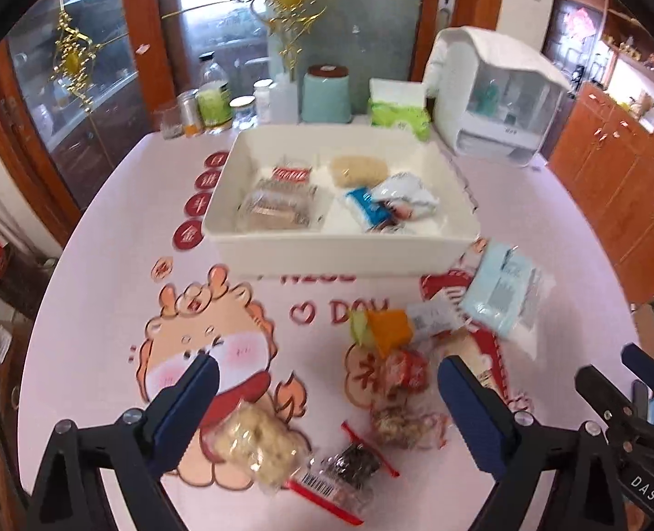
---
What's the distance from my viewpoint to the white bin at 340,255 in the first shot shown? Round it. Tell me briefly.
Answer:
31 cm from the camera.
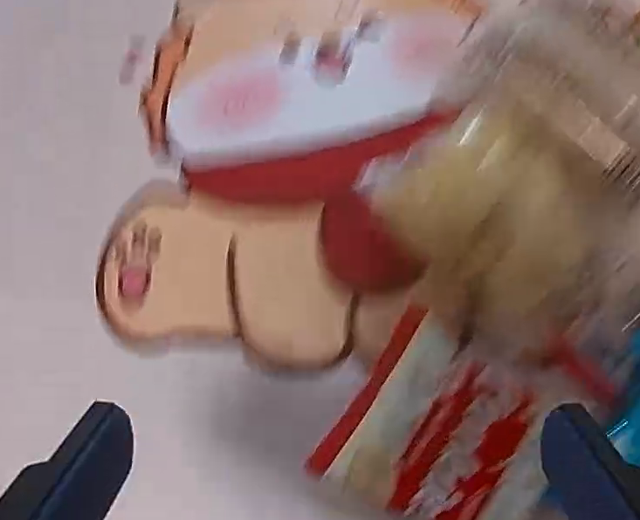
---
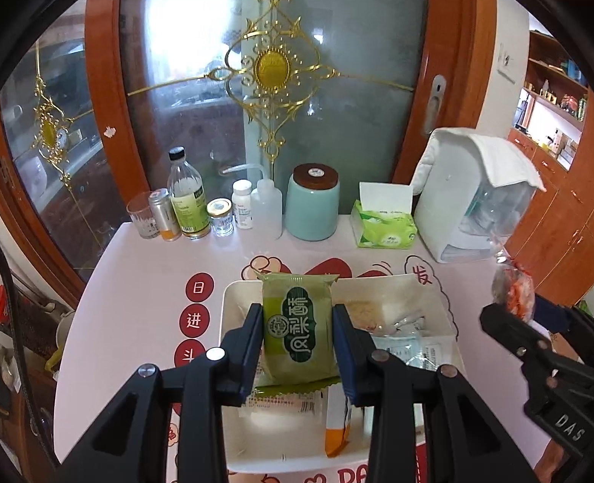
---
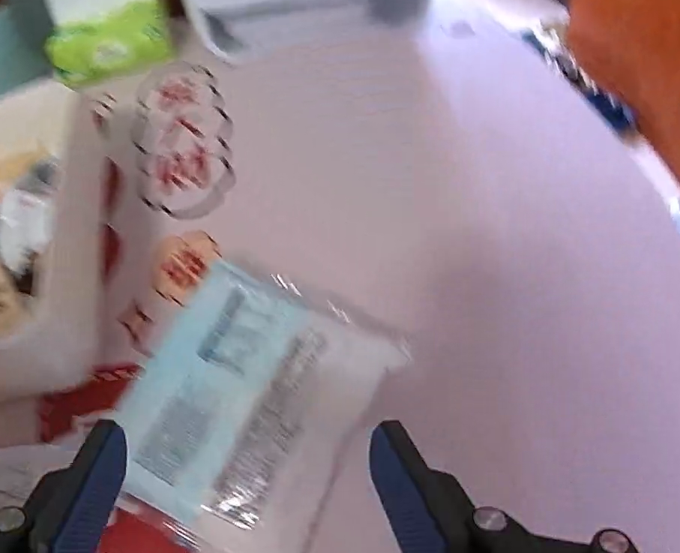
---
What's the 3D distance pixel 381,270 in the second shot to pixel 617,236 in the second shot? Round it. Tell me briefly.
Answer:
They're about 9 cm apart.
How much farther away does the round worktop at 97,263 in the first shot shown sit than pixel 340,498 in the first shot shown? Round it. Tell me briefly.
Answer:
Close to 15 cm.
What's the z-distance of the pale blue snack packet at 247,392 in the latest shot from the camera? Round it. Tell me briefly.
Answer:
Maybe 21 cm.
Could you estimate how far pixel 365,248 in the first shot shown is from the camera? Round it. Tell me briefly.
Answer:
Around 30 cm.
